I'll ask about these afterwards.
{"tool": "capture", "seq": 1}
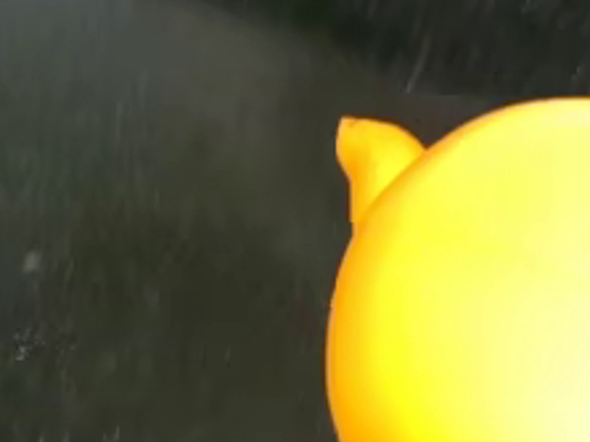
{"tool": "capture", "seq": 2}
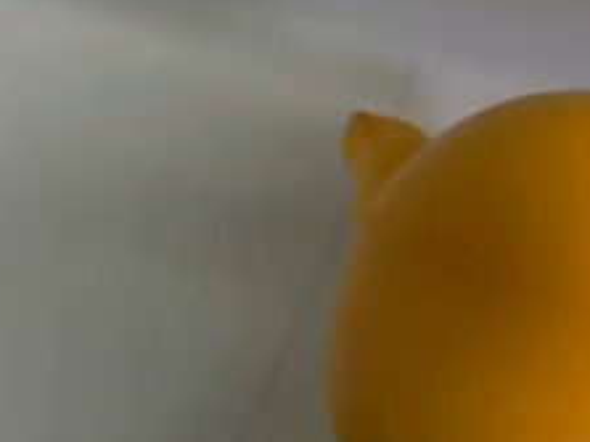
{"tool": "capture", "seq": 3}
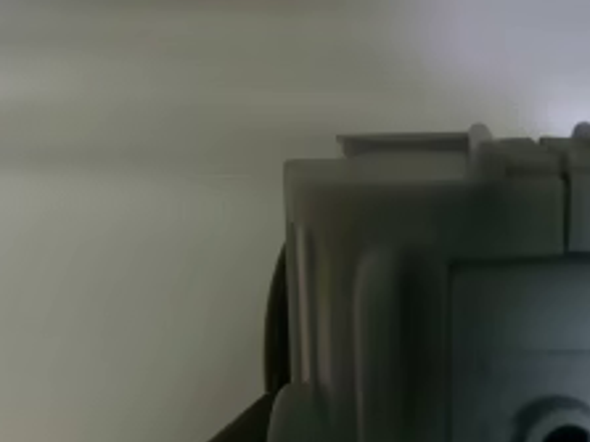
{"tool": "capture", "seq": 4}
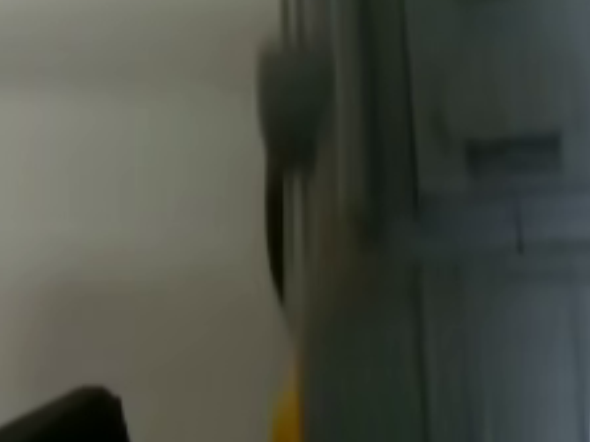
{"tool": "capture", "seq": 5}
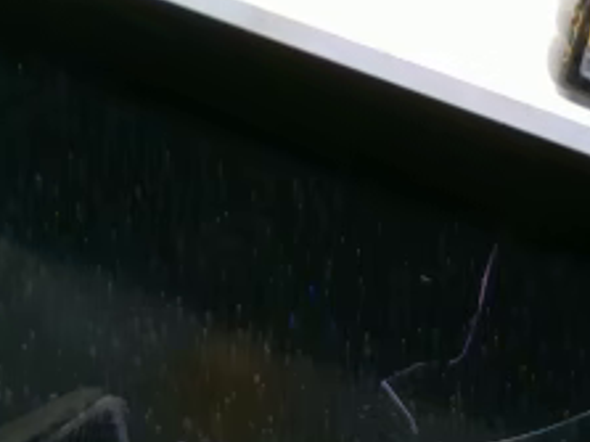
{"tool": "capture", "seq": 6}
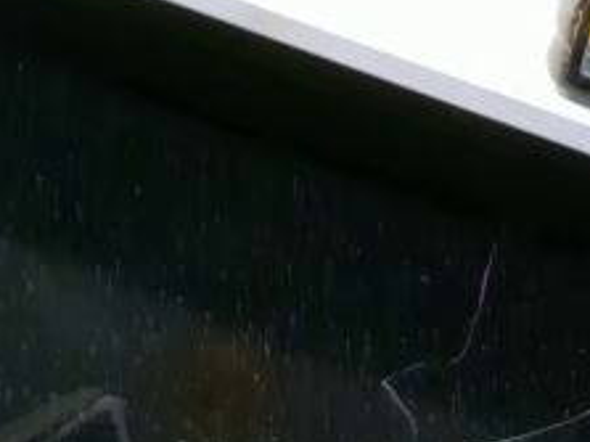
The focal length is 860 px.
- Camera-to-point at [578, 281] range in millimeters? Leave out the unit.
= 366
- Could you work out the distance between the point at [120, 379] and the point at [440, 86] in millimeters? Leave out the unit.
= 148
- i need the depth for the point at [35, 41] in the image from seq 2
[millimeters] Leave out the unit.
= 239
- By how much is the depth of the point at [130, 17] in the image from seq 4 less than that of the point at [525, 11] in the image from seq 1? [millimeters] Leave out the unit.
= 105
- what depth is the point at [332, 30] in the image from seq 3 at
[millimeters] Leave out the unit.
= 182
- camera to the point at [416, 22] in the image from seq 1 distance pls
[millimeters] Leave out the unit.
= 274
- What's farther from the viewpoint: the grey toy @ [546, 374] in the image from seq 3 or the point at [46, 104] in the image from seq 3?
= point at [46, 104] in the image from seq 3
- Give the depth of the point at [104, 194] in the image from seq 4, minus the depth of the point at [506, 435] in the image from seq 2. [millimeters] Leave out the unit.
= 86
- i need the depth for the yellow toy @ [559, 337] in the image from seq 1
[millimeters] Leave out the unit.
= 66
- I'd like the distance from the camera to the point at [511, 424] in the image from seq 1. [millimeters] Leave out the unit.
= 66
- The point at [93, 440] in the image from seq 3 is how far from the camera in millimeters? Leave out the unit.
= 156
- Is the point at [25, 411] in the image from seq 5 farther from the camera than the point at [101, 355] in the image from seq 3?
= yes
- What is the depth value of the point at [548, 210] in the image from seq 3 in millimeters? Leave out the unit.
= 66
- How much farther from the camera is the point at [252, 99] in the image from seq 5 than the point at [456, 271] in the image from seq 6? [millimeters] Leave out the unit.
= 87
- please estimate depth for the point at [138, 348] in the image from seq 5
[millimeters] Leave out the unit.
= 315
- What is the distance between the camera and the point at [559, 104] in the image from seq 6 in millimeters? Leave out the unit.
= 297
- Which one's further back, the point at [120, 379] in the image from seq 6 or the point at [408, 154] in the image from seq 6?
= point at [408, 154] in the image from seq 6
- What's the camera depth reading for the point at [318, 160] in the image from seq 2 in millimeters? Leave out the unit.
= 211
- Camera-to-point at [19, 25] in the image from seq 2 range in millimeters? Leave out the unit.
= 242
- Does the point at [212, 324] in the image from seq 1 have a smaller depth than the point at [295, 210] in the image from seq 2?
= no
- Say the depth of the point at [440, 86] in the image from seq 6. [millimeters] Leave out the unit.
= 307
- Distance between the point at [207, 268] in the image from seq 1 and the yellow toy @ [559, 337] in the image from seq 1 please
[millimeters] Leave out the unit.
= 201
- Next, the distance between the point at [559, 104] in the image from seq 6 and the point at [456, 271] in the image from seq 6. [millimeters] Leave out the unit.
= 95
